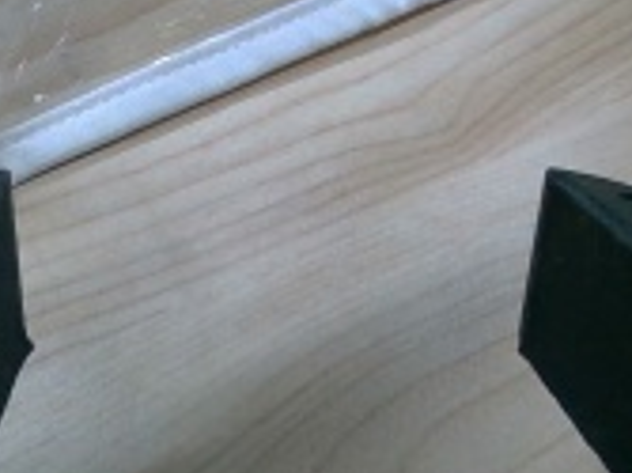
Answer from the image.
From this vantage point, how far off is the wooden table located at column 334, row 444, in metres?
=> 0.125 m
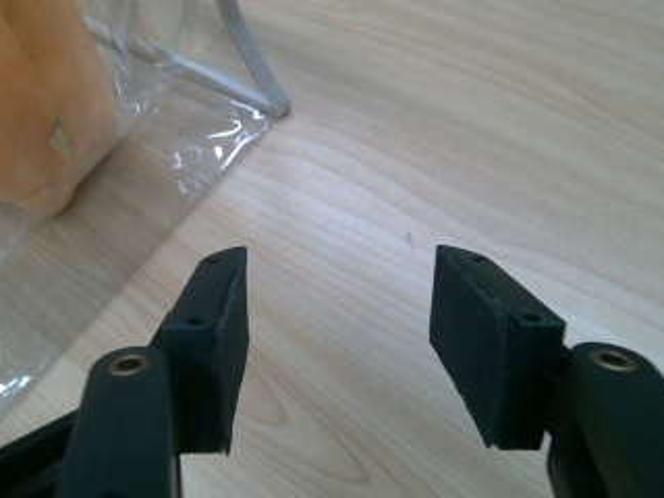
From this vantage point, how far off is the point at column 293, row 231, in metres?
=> 0.227 m
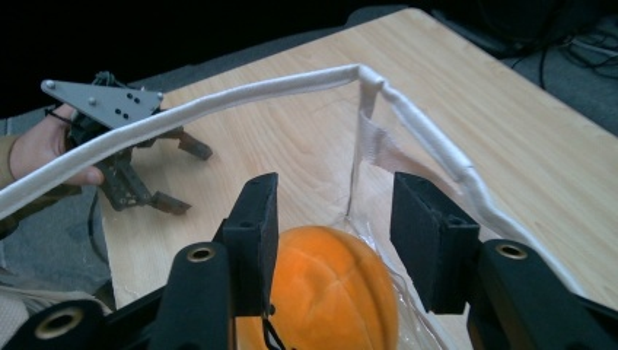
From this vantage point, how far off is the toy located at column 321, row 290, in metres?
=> 0.172 m
